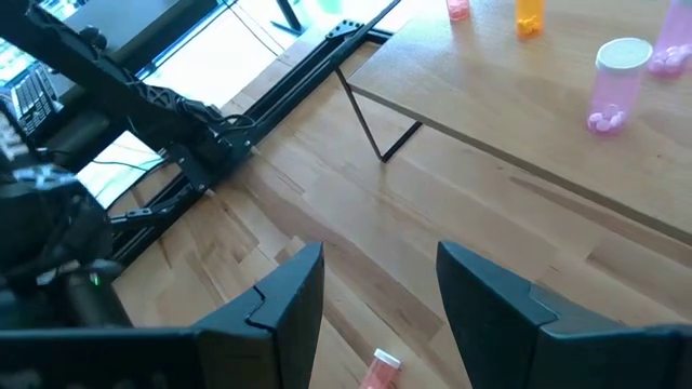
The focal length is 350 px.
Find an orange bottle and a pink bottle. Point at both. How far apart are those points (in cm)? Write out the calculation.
Orange bottle: pixel (524, 26), depth ~ 32.0 cm
Pink bottle: pixel (623, 55), depth ~ 20.5 cm
Offset across the image ~ 7.3 cm
Depth offset = 32.0 - 20.5 = 11.5 cm
Straight-line distance = sqrt(offset across the image**2 + depth offset**2) = sqrt(7.3**2 + 11.5**2) = 13.6 cm
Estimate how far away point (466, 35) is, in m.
0.357
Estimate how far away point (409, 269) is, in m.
0.403
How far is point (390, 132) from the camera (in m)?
0.532
